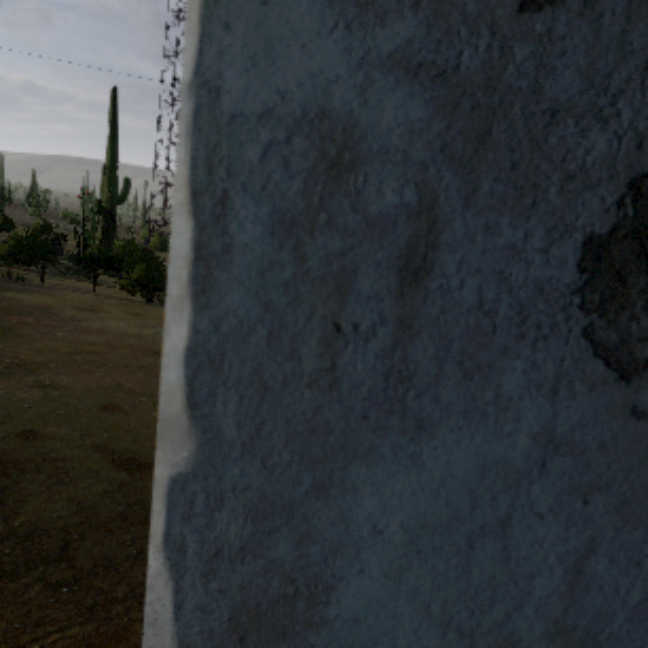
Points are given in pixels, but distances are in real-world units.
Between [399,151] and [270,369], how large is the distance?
247 mm

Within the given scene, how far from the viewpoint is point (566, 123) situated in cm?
65

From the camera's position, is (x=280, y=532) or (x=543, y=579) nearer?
(x=543, y=579)

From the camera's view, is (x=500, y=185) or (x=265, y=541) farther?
(x=265, y=541)

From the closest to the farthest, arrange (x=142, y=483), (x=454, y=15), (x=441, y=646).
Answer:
(x=454, y=15) → (x=441, y=646) → (x=142, y=483)

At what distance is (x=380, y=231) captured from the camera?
69 centimetres

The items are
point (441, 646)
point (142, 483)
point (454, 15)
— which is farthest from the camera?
point (142, 483)

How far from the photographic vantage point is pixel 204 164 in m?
0.72

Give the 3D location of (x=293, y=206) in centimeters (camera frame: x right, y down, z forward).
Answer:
(-3, -11, 71)

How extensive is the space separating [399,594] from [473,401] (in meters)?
0.23

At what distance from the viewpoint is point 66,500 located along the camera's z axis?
7.39 metres

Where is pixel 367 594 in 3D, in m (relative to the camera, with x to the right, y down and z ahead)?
(0.05, 0.31, 0.73)

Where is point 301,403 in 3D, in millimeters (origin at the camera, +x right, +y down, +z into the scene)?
(-25, 88, 724)

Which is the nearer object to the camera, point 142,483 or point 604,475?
point 604,475

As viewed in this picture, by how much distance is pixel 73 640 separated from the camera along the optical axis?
4861 millimetres

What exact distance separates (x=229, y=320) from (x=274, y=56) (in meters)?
0.25

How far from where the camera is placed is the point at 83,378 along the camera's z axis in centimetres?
1306

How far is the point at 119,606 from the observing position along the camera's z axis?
5.44 metres

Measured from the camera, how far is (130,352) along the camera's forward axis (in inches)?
635

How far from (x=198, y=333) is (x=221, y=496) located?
0.61 feet

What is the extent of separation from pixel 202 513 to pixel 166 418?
0.12 metres

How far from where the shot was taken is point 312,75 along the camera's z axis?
2.28 ft

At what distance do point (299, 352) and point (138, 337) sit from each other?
1814 cm
